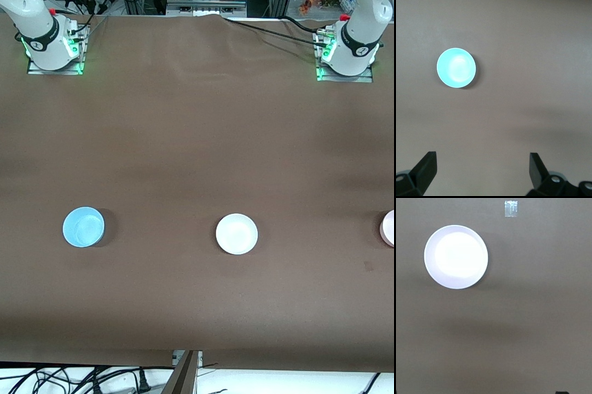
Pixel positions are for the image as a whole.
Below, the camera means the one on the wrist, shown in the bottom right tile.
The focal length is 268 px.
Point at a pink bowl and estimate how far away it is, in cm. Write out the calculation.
Position in the image: (456, 256)
Endpoints: (433, 233), (479, 280)
Size in pixels = √((479 − 433)² + (280 − 233)²) = 66 px
Actual size ≈ 12.5 cm
Distance = focal length × actual size ÷ size in pixels = 268 × 12.5 ÷ 66 = 50.8 cm
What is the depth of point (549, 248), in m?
0.54
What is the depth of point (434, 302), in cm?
56.5
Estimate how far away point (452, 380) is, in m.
0.61
